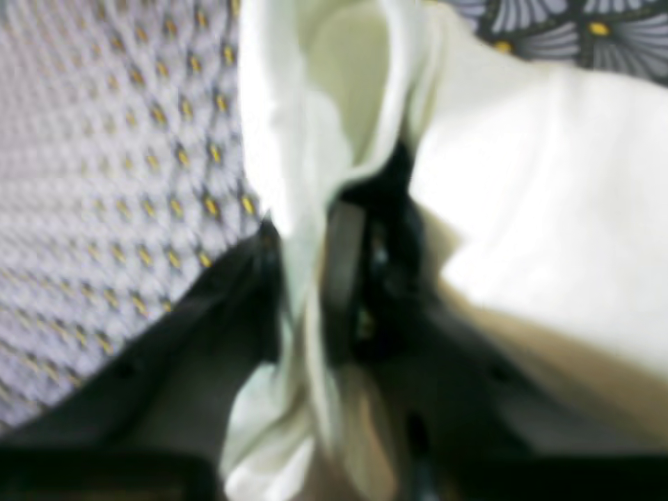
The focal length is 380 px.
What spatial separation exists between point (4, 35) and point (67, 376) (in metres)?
0.398

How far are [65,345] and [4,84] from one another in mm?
308

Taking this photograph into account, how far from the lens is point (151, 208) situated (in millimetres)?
214

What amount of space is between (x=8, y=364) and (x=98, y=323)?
128mm

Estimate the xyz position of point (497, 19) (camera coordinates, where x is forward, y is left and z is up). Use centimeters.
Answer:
(13.9, -5.8, 8.3)

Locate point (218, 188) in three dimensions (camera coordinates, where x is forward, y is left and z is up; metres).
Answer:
(0.190, 0.059, 0.031)

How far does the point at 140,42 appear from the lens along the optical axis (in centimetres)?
24.0

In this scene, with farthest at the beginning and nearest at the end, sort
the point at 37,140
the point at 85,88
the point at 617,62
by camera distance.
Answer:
the point at 37,140, the point at 85,88, the point at 617,62

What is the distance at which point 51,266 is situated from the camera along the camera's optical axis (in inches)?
10.26

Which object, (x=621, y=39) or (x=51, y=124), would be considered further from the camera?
(x=51, y=124)

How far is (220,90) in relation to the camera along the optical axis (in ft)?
0.648

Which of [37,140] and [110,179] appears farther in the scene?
[37,140]

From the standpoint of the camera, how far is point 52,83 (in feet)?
0.997

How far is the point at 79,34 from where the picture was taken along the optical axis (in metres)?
0.289

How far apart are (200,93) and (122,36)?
4.25 inches

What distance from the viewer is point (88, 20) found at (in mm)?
283

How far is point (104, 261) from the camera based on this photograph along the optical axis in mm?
230
